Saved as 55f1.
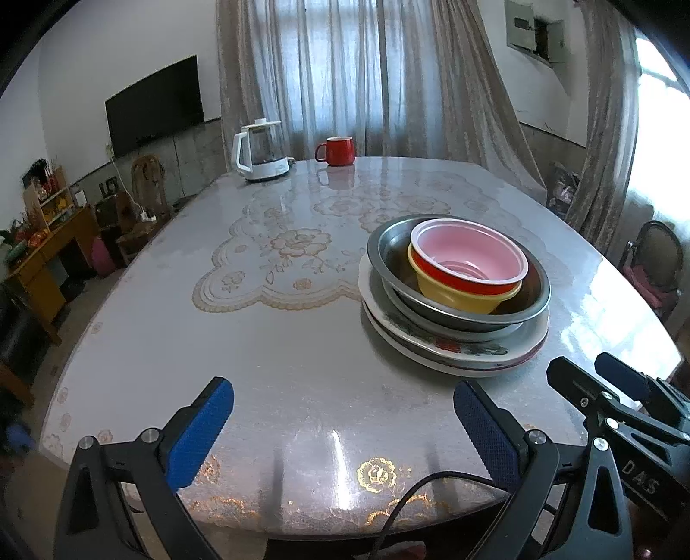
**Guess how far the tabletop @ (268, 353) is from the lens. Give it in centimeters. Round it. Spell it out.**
twenty-three centimetres

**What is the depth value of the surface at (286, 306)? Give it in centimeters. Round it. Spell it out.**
twenty-eight centimetres

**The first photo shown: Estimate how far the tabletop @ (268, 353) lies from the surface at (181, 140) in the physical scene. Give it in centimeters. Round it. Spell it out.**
two hundred twenty-four centimetres

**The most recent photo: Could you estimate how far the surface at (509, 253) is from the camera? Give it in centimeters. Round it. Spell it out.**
twenty-three centimetres

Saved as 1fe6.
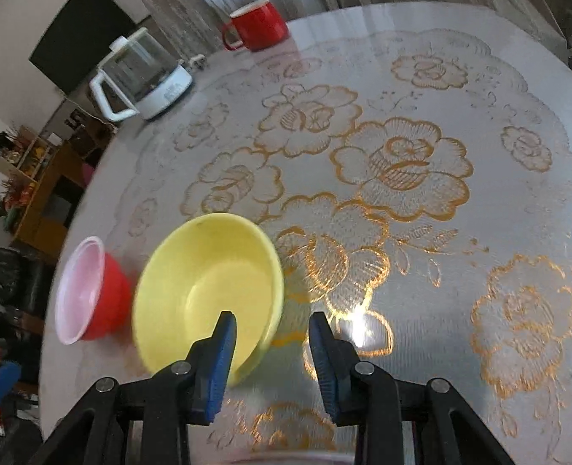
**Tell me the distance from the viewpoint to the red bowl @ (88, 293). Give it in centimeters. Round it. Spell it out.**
twenty-three centimetres

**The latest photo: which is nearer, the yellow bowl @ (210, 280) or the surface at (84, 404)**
the surface at (84, 404)

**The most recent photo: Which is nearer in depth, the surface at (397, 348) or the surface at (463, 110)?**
the surface at (397, 348)

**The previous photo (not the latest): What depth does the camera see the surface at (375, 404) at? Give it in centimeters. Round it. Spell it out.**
nineteen centimetres

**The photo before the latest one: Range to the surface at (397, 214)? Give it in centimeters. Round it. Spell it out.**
forty-five centimetres

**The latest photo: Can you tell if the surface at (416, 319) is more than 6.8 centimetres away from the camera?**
yes

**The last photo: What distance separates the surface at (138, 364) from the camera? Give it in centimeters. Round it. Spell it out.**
nineteen centimetres

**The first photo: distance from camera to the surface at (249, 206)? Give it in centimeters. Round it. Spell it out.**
fifty-two centimetres

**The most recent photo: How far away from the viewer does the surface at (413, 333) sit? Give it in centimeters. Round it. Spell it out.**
thirteen centimetres

